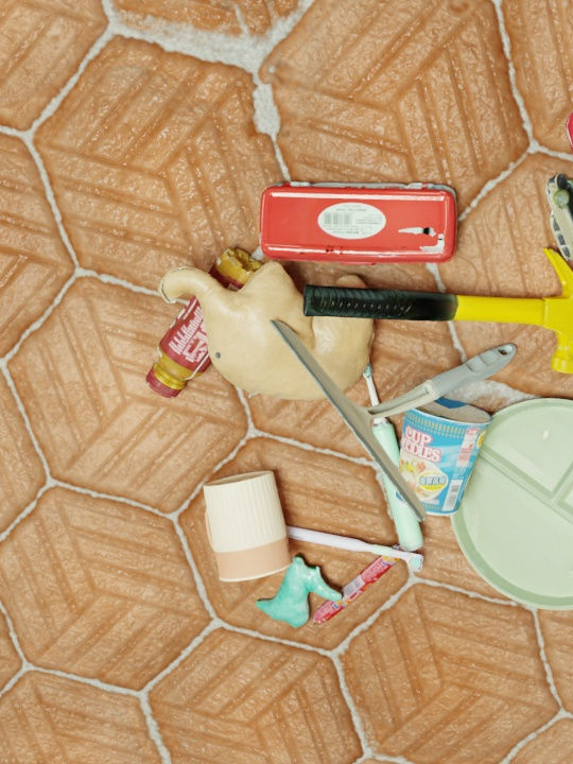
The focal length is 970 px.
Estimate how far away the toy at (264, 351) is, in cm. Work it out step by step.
Opposite edges: (169, 270), (353, 384)
Physical span ≈ 22.0 cm
Apparent span = √((353 − 169)² + (384 − 270)²) = 216 px
Depth = focal length × physical span / apparent span = 970 × 22.0 / 216 = 98.8 cm
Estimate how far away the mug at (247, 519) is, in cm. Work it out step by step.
Opposite edges: (234, 475), (258, 578)
Physical span ≈ 11.8 cm
Apparent span = √((258 − 234)² + (578 − 475)²) = 106 px
Depth = focal length × physical span / apparent span = 970 × 11.8 / 106 = 108.0 cm
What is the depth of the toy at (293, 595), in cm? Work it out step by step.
Opposite edges: (318, 567), (275, 619)
Physical span ≈ 8.0 cm
Apparent span = √((318 − 275)² + (619 − 567)²) = 67 px
Depth = focal length × physical span / apparent span = 970 × 8.0 / 67 = 115.8 cm
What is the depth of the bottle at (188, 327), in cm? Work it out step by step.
Opposite edges: (249, 254), (157, 392)
Physical span ≈ 17.6 cm
Apparent span = √((249 − 157)² + (392 − 254)²) = 166 px
Depth = focal length × physical span / apparent span = 970 × 17.6 / 166 = 102.8 cm
